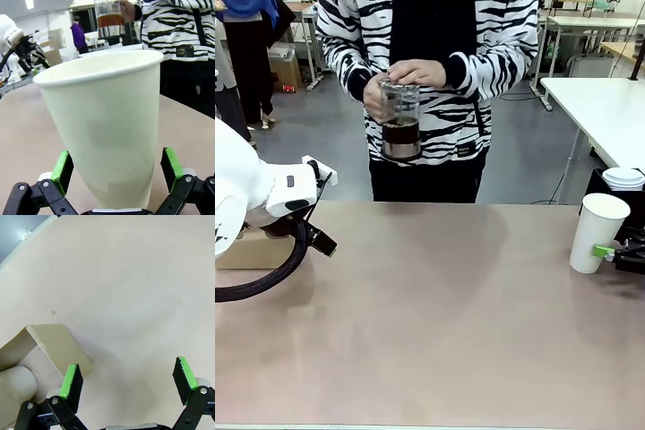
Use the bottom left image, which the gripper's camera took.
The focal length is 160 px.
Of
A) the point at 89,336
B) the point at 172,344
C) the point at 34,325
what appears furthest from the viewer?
the point at 89,336

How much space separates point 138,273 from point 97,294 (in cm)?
7.1

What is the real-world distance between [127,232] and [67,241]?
11.2 cm

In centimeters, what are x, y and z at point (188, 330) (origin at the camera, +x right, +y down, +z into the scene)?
(11.9, 1.2, 21.8)

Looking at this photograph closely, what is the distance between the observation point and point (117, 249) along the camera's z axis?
0.250m

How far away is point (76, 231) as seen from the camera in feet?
0.882

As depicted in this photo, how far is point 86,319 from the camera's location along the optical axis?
0.829ft

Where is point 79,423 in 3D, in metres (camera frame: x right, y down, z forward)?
(-0.016, 0.053, 0.074)

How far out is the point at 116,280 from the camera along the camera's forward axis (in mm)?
246

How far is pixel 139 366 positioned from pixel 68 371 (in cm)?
13.6

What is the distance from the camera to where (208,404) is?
0.247 feet

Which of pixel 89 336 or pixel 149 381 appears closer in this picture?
pixel 149 381

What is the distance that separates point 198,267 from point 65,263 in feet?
0.738

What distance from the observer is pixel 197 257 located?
8.70 inches

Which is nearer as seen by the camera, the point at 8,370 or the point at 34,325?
the point at 34,325

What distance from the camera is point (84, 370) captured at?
22.2 centimetres

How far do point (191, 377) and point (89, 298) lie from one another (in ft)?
0.637

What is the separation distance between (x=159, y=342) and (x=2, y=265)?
1825 mm

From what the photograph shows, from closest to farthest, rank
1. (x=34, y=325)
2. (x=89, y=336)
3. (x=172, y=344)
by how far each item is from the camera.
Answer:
1. (x=34, y=325)
2. (x=172, y=344)
3. (x=89, y=336)

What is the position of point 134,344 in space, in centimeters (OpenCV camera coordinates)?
(3.9, 3.2, 23.4)

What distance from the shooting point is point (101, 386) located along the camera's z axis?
240 mm

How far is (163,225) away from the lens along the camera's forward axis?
0.236 m

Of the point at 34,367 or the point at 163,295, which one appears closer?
the point at 163,295
